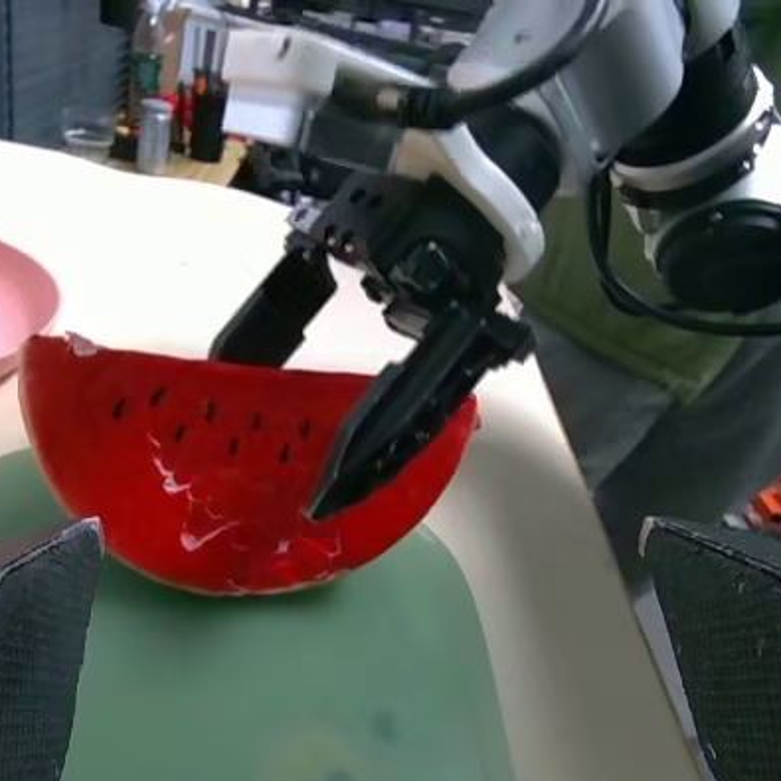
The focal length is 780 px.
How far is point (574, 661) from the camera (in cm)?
29.6
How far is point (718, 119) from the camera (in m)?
0.286
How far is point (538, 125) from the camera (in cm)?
23.7
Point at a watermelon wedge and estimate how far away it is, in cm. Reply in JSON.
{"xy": [194, 455], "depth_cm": 26.2}
